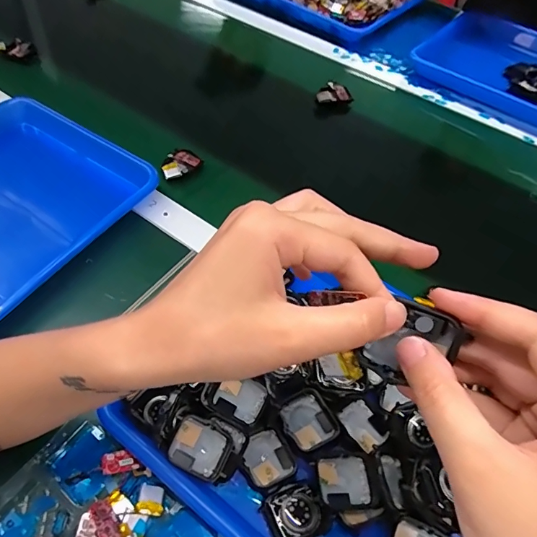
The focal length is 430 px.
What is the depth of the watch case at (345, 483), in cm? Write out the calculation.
Edge pixels: (318, 483), (371, 483)
Physical span: about 3.7 cm
Span in the image = 371 - 318 = 53 px
Distance = focal length * physical span / span in the image = 430 * 3.7 / 53 = 30.0 cm
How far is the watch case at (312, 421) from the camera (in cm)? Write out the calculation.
Edge pixels: (292, 399), (323, 446)
Physical span: about 4.3 cm
Span in the image = sqrt((323 - 292)^2 + (446 - 399)^2) = 56 px
Distance = focal length * physical span / span in the image = 430 * 4.3 / 56 = 33.0 cm
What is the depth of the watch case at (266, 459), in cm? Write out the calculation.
Edge pixels: (253, 435), (279, 483)
Physical span: about 4.1 cm
Span in the image = sqrt((279 - 253)^2 + (483 - 435)^2) = 55 px
Distance = focal length * physical span / span in the image = 430 * 4.1 / 55 = 32.1 cm
